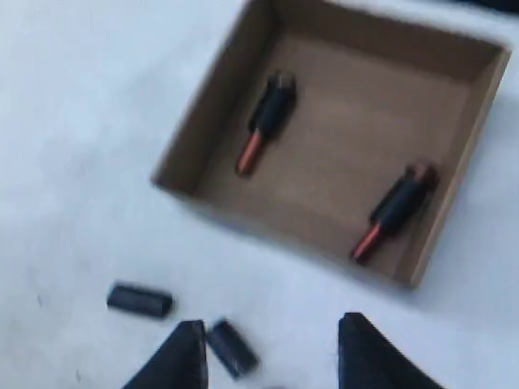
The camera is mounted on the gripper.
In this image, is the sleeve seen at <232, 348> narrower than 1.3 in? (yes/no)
yes
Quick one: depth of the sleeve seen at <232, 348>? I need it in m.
0.238 m
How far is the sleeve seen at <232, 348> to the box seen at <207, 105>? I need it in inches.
5.2 in
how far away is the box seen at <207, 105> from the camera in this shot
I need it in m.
0.255 m
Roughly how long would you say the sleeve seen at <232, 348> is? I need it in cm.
2.9 cm
